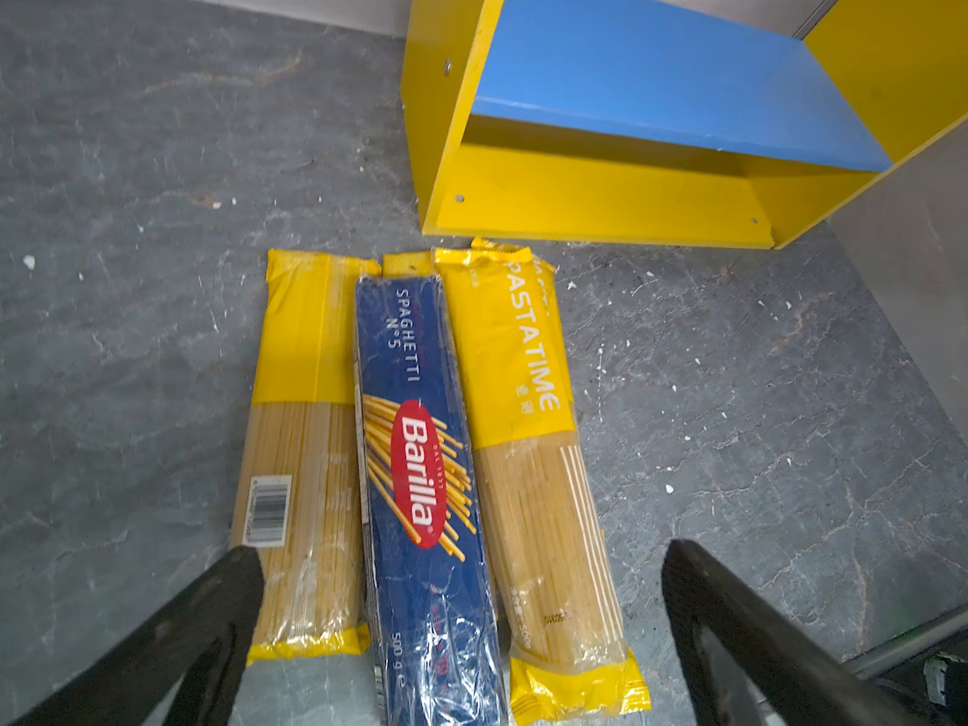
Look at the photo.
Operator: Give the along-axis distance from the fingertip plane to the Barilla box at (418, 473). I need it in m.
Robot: about 0.134 m
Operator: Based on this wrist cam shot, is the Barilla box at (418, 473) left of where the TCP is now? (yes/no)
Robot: yes
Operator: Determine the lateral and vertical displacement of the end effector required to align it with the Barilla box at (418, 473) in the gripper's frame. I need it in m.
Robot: 0.026 m left and 0.099 m down
